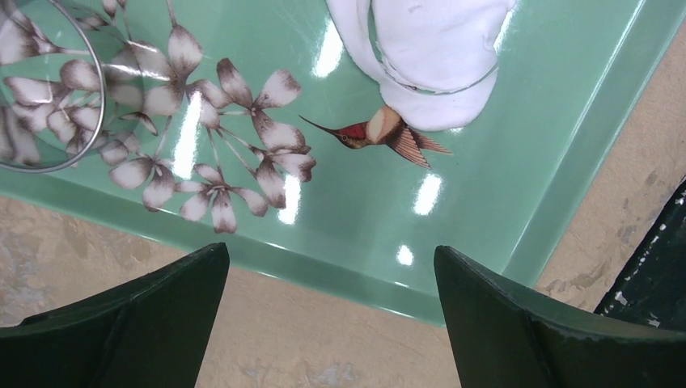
From where the picture was taken, the spot at 618,212 is about 21.2 cm away.
Between the spot at 226,217 and the spot at 547,334, the distance is 17.8 cm.
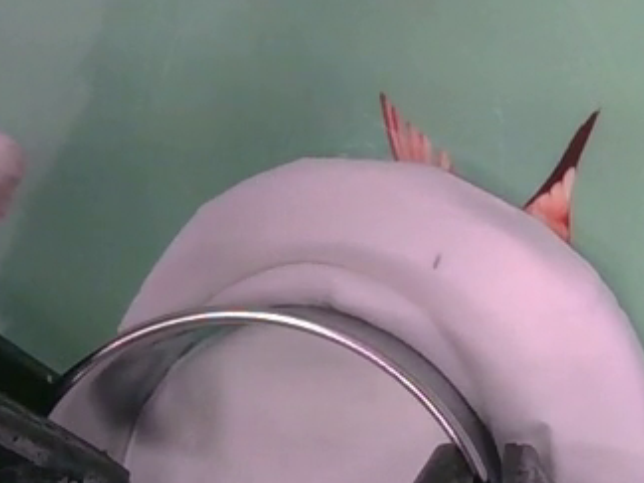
From where the picture was taken, the spot at 16,338 is about 18.4 cm away.
Between the spot at 579,372 and the spot at 309,478, the distance is 5.4 cm.
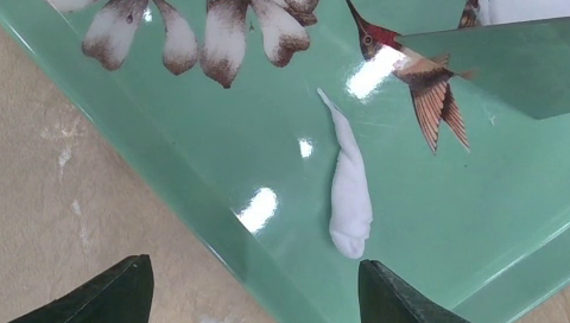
From where the picture was taken, the spot at 412,45 is about 18.2 cm away.
Between the spot at 287,287 and the spot at 173,144, the distance is 7.5 cm.
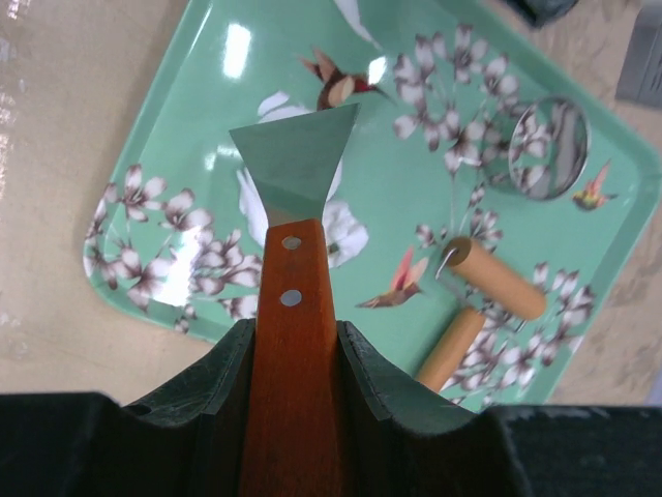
From where the picture was taken, the spot at 44,82 is about 26.5 cm away.
Between the spot at 61,337 and the spot at 44,82, the distance is 16.9 cm.
